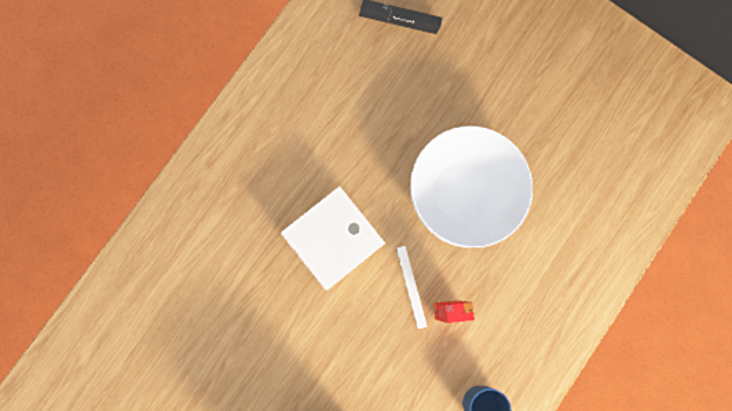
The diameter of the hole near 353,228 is 2 centimeters.
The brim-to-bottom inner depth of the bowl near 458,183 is 7 centimeters.
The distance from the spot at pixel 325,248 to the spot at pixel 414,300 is 16 centimeters.
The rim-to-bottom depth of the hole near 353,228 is 2 centimeters.
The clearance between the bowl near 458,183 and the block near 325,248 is 6 centimeters.
